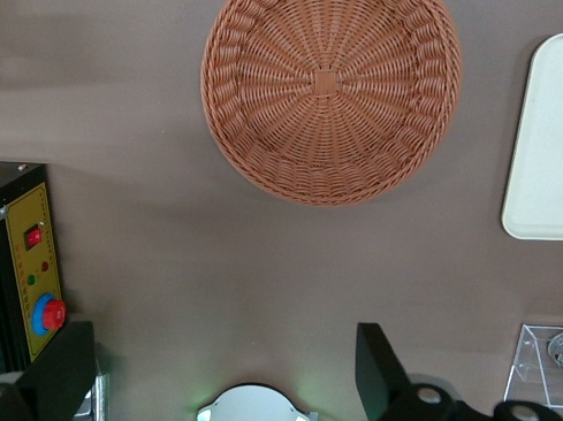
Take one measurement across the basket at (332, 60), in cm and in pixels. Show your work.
Real size ≈ 28.8 cm
Opposite edges: (202, 75), (459, 75)
Apparent size = 459 − 202 = 257 px
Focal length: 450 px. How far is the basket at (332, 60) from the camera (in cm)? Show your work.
Depth = focal length × real size ÷ apparent size = 450 × 28.8 ÷ 257 = 50.4 cm
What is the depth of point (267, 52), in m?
0.54
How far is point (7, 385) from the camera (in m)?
0.11
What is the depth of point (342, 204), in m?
0.55
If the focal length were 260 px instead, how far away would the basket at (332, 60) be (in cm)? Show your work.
Depth = focal length × real size ÷ apparent size = 260 × 28.8 ÷ 257 = 29.1 cm
